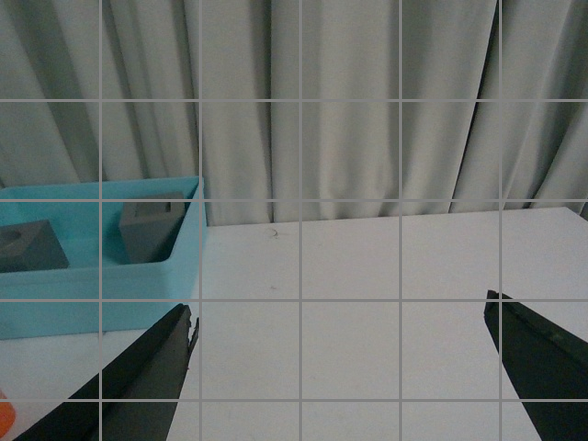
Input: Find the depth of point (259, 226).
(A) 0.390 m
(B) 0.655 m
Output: (B)
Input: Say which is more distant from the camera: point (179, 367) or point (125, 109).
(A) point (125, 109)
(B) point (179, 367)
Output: (A)
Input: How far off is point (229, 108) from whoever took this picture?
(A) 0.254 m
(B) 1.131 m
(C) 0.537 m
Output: (C)
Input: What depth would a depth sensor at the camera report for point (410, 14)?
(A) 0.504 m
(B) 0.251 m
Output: (A)
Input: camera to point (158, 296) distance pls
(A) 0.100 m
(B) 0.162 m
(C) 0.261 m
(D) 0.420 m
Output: (D)
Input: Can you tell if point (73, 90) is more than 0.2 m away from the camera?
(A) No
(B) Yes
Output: (B)
